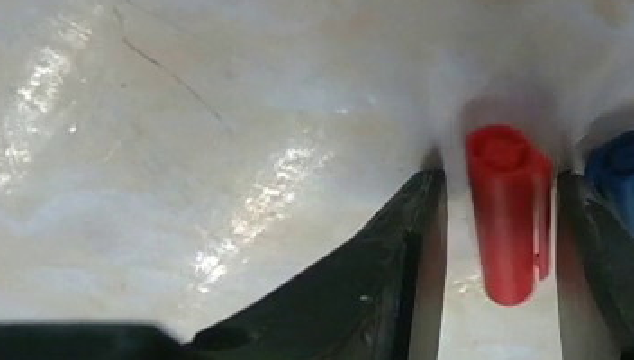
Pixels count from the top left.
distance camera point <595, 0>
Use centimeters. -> roughly 11.6 cm
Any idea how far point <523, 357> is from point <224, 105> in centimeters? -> roughly 10.3 cm
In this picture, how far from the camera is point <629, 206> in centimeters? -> roughly 13.5 cm
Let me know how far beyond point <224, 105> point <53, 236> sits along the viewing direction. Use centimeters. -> roughly 2.9 cm
